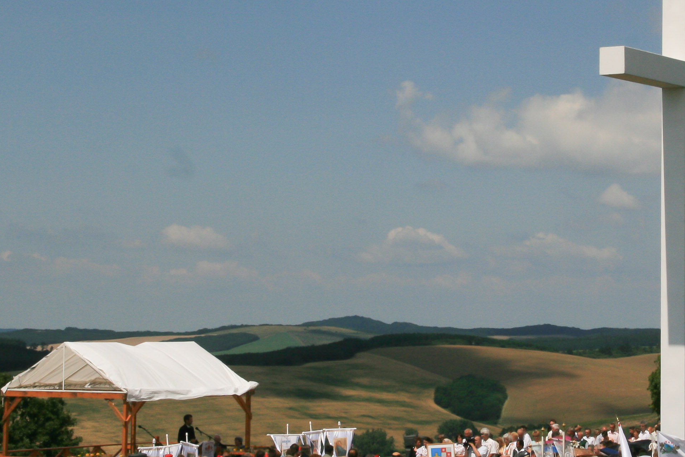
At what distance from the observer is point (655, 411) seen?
2490 inches

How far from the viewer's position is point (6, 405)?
1212 inches

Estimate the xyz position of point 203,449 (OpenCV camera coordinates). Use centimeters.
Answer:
(-307, 487, 2773)

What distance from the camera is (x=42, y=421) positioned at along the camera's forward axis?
217ft

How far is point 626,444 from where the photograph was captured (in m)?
23.0

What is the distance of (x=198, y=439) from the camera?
31.5 metres

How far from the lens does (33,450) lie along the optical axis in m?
41.5

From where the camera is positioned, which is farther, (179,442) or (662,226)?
(179,442)

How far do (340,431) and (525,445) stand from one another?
4694mm

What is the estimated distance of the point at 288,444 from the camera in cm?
2886

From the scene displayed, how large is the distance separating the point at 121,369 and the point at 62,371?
176 cm

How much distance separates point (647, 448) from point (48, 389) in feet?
45.7

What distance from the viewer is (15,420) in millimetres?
65859

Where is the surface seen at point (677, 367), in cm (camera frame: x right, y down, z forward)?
(638, 264, 2334)

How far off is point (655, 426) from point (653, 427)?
15.5ft

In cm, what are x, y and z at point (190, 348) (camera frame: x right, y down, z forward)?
(-376, 298, 3111)

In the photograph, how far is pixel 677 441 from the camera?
22.7m

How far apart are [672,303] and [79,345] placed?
13074 mm

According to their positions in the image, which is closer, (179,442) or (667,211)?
(667,211)

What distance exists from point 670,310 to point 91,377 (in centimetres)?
1311
